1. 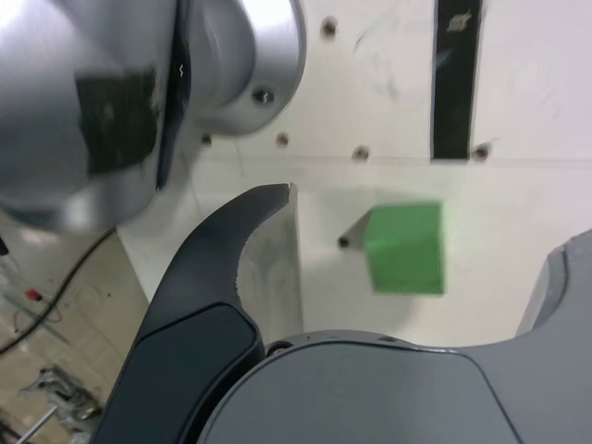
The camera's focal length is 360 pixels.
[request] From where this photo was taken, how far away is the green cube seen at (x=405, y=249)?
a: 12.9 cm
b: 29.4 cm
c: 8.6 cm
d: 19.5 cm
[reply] d
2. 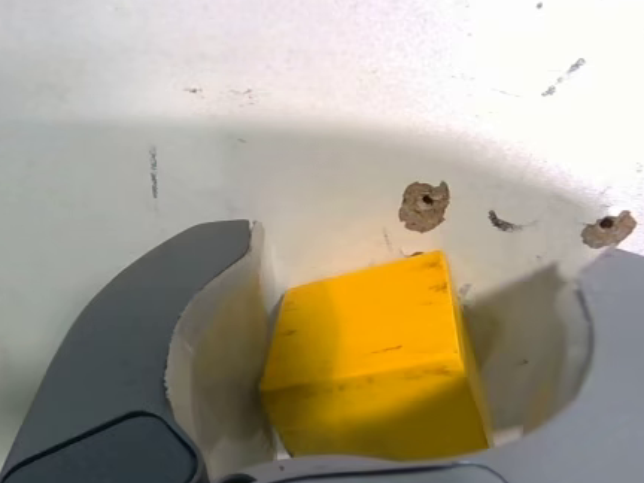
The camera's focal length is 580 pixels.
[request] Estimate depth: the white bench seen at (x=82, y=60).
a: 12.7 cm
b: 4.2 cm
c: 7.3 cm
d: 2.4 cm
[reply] a
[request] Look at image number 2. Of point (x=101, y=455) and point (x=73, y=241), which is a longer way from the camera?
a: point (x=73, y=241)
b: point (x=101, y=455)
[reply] a
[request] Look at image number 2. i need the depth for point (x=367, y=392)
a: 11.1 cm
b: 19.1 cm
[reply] a
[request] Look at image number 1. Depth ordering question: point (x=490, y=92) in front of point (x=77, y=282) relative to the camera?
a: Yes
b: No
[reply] a
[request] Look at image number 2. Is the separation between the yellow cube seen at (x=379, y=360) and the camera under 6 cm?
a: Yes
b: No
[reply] b
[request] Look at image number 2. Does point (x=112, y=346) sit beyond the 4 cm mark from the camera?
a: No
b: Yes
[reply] b
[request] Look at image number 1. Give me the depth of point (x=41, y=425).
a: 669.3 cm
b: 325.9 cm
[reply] b
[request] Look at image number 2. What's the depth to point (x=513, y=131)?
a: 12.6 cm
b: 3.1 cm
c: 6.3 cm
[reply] a
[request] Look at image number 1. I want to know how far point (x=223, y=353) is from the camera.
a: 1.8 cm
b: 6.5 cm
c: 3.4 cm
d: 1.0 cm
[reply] b
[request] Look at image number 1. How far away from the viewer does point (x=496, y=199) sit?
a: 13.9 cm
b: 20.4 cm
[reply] b
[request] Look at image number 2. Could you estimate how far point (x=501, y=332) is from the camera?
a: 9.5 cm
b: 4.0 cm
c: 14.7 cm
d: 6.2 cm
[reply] c
